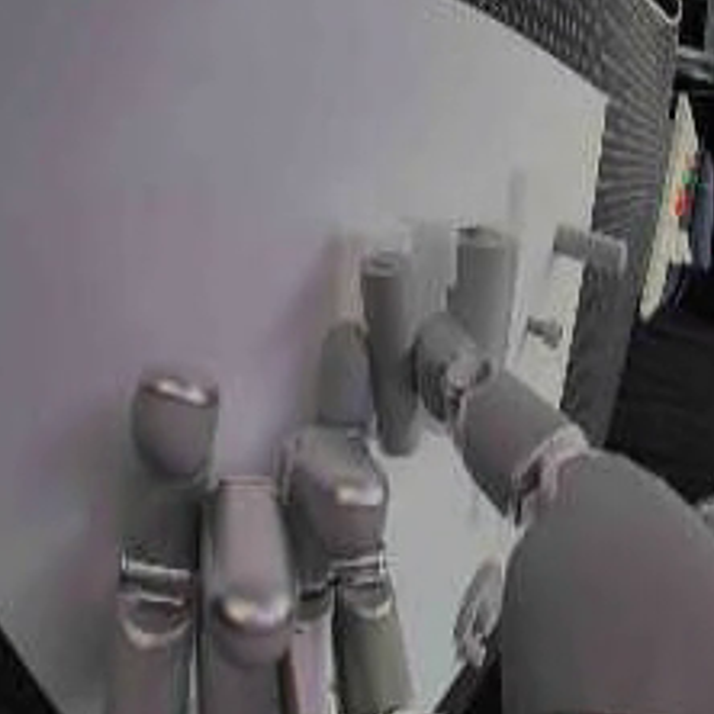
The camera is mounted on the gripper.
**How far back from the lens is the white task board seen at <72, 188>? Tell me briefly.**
77 millimeters, roughly.

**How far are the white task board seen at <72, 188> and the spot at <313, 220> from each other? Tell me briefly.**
About 65 millimeters, straight-line.

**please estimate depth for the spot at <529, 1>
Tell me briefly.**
186 millimeters from the camera.

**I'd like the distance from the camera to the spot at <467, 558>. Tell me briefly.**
Looks like 285 millimeters.

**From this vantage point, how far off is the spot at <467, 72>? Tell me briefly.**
That's 158 millimeters.

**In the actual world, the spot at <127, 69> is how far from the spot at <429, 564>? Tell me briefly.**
My estimate is 234 millimeters.

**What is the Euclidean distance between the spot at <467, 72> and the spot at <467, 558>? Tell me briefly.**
I'd say 245 millimeters.

